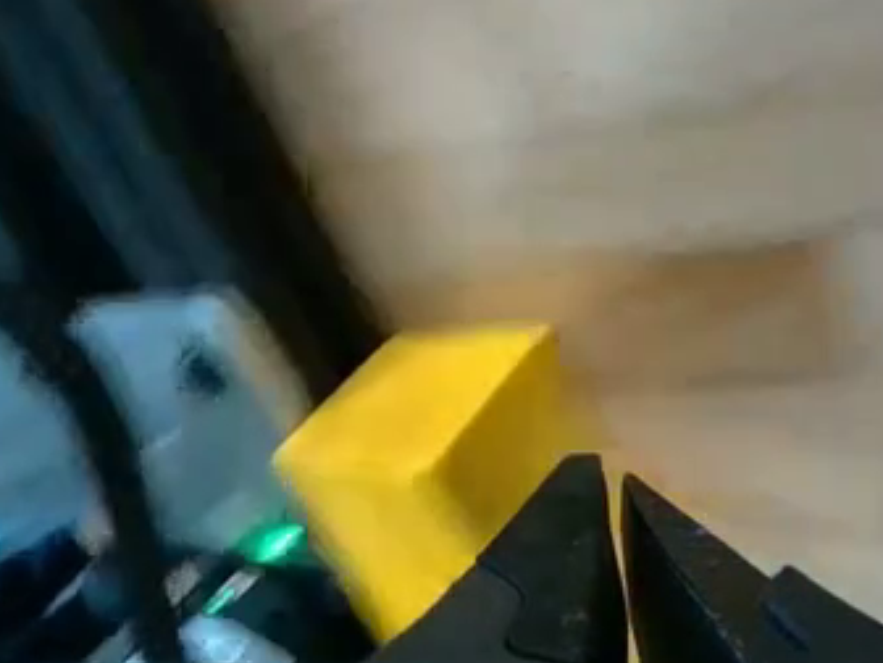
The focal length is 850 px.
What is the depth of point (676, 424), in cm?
11.7
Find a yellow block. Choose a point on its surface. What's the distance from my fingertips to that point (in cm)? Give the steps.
Where the fingertips would meet: at (604, 490), depth: about 11.0 cm
Yellow block: at (416, 461), depth: about 9.9 cm
Forward = object depth - fingertip depth = 9.9 - 11.0 = -1.1 cm
Right of the fingertips: about -2.3 cm
Down from the fingertips: about -0.5 cm
Total distance = sqrt(forward^2 + right^2 + down^2) = sqrt((-1.1)^2 + (-2.3)^2 + (-0.5)^2) = 2.6 cm
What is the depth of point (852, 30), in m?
0.077
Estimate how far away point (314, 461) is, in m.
0.108
